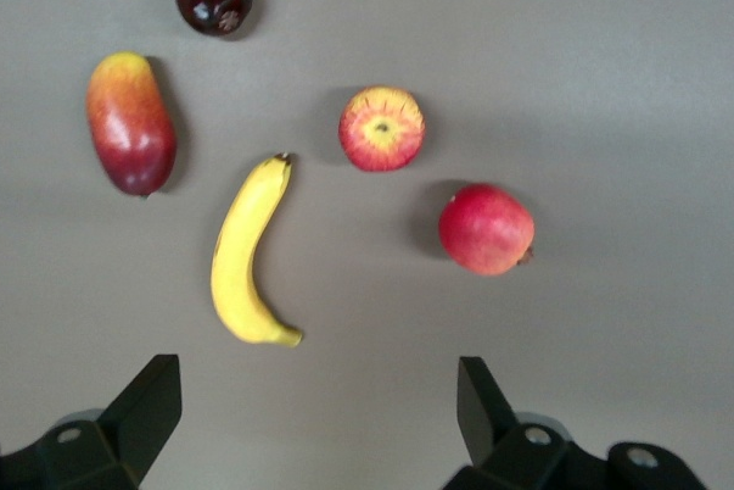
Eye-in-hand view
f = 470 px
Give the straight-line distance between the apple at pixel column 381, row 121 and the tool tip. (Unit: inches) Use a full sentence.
The apple at pixel column 381, row 121 sits 9.5 in from the gripper's fingertips.
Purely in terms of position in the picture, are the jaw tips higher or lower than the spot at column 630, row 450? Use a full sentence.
The jaw tips are higher in the picture.
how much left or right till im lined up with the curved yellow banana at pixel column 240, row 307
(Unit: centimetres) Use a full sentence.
The lateral move that lines the hand up with the curved yellow banana at pixel column 240, row 307 is 9.0 cm left.
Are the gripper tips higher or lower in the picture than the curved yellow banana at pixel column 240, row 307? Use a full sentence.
In the picture, the gripper tips appear lower than the curved yellow banana at pixel column 240, row 307.
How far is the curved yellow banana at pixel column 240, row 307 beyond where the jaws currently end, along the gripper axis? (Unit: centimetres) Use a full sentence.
To be level with the curved yellow banana at pixel column 240, row 307, the gripper must still advance 27.0 cm.
